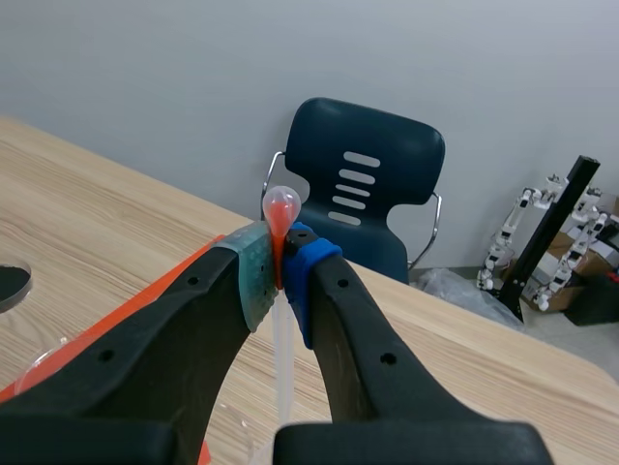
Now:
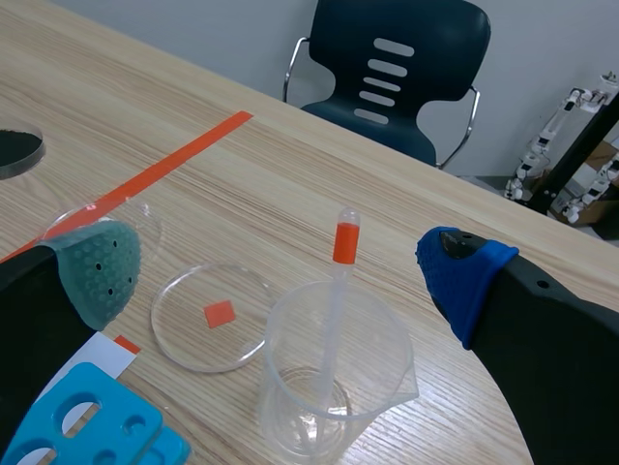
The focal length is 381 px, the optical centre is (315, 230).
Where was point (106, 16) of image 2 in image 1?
[99, 134]
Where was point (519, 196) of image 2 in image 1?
[491, 286]
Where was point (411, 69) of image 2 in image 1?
[378, 177]
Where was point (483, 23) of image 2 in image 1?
[438, 140]
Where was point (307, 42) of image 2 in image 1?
[283, 155]
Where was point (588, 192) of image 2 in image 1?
[553, 280]
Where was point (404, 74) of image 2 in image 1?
[373, 181]
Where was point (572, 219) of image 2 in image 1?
[542, 307]
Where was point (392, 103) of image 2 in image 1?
[363, 206]
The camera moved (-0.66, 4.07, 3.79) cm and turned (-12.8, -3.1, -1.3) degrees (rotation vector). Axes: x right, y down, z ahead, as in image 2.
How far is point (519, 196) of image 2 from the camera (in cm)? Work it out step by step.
In image 1: (491, 286)
Lens distortion: small
Without the rotation = (491, 286) rotated by (12.8, 3.1, 1.3) degrees = (515, 205)
Parallax in y = 205 - 196 = 9 px, too small to triangulate
Depth by eye ≈ 174.4 cm
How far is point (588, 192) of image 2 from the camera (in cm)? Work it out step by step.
In image 1: (553, 280)
Lens distortion: small
Without the rotation = (553, 280) rotated by (12.8, 3.1, 1.3) degrees = (581, 201)
Parallax in y = 201 - 192 = 9 px, too small to triangulate
Depth by eye ≈ 166.3 cm
